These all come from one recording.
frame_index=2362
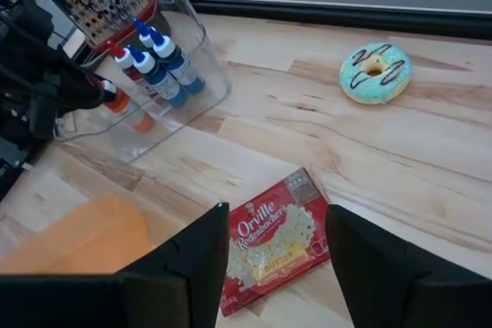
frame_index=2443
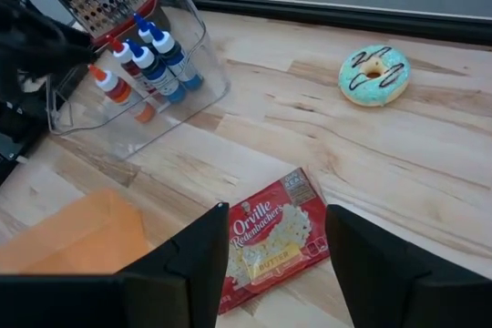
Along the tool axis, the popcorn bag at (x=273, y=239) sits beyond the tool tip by 19 centimeters.
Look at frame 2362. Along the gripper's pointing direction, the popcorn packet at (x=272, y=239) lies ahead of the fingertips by 19 centimeters.
